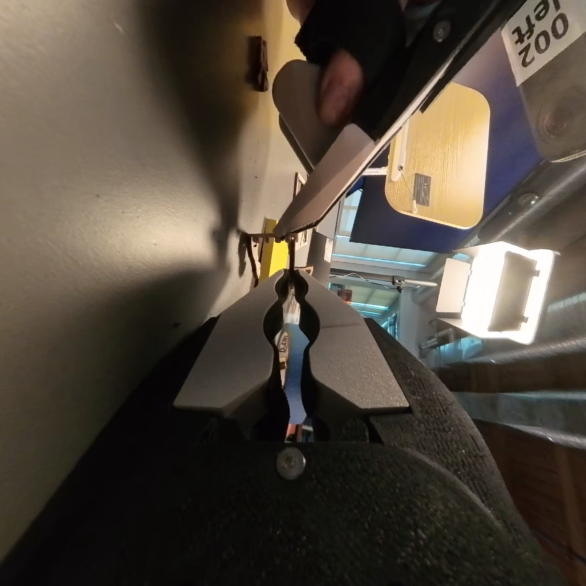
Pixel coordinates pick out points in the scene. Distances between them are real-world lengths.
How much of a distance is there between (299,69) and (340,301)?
0.107 metres

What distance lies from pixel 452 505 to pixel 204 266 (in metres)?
0.098

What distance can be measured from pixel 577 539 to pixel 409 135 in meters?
3.692

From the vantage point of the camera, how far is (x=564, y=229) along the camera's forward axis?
2611 mm

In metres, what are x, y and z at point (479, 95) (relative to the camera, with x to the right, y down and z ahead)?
(0.441, -0.467, 0.582)

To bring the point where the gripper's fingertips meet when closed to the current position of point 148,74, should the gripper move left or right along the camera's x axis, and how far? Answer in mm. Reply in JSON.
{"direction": "left", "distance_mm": 35}

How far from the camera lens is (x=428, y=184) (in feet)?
1.756

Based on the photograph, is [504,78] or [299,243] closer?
[299,243]

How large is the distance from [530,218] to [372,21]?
3791 millimetres

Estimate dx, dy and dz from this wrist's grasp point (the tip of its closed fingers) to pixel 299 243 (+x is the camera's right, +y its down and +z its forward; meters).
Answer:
(0.010, -0.059, 0.208)

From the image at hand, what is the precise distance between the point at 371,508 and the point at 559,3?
0.205m

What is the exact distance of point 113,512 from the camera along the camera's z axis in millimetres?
44

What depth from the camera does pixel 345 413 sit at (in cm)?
6.5

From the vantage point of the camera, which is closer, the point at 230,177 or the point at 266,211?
the point at 230,177

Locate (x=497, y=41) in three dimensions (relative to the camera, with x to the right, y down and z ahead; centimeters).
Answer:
(85.2, -104.6, 102.2)

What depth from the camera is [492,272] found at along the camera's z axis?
578 millimetres

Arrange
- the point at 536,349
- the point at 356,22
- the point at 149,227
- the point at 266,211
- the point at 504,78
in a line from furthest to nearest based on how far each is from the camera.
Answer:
the point at 536,349, the point at 504,78, the point at 266,211, the point at 356,22, the point at 149,227

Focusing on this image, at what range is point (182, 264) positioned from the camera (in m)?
0.084

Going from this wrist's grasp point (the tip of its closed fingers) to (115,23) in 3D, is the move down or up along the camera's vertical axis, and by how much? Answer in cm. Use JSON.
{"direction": "up", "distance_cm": 4.1}

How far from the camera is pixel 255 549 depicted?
4.0 cm

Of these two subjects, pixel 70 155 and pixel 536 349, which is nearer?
pixel 70 155

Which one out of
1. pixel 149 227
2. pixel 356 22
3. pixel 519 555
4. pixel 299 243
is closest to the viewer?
pixel 519 555

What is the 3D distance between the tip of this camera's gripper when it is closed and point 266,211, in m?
0.056

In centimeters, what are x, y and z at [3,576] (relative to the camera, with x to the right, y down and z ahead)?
(-5.2, 5.1, 4.4)

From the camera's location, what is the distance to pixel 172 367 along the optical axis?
7.6 cm

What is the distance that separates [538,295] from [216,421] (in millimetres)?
710

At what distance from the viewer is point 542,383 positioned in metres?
2.815
